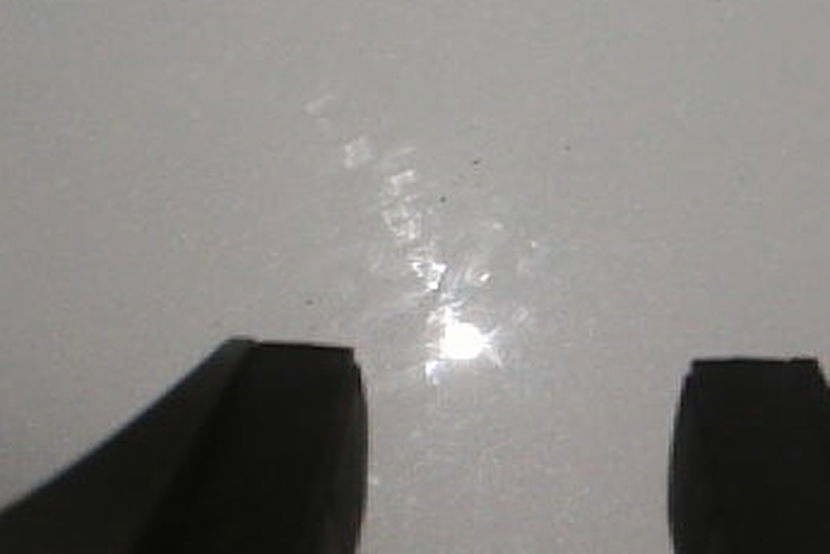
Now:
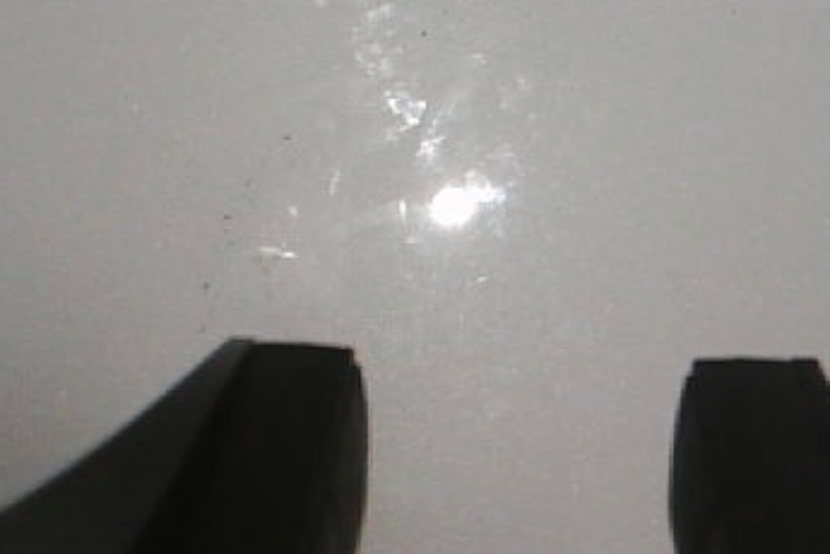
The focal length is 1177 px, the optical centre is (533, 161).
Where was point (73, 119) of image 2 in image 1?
[106, 282]
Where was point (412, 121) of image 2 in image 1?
[431, 285]
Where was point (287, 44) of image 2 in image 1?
[313, 209]
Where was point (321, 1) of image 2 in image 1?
[350, 164]
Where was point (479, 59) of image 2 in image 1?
[498, 223]
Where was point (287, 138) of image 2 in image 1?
[311, 301]
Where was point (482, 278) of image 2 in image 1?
[499, 442]
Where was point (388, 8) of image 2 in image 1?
[411, 174]
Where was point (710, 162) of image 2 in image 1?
[722, 327]
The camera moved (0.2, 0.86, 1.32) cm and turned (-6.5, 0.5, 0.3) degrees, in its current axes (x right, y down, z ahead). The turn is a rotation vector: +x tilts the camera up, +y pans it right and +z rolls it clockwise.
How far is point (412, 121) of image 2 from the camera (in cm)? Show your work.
In image 1: (431, 285)
Lens distortion: small
Without the rotation = (431, 285) rotated by (6.5, -0.5, -0.3) degrees = (422, 152)
Shift in y = 152 − 121 = 31 px
Pixels from centre = 152 − 161 = -9 px
Depth = (focal length × move down − pixels from centre × move ahead) ÷ shift = (1177 × 0.86 − (-9) × 1.32) ÷ 31 = (1012.22 − (-11.88)) ÷ 31 = 1024.1 ÷ 31 = 33.0 cm
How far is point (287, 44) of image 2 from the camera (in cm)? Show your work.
In image 1: (313, 209)
Lens distortion: small
Without the rotation = (313, 209) rotated by (6.5, -0.5, -0.3) degrees = (302, 76)
Shift in y = 76 − 44 = 32 px
Pixels from centre = 76 − 161 = -85 px
Depth = (focal length × move down − pixels from centre × move ahead) ÷ shift = (1177 × 0.86 − (-85) × 1.32) ÷ 32 = (1012.22 − (-112.2)) ÷ 32 = 1124.42 ÷ 32 = 35.1 cm
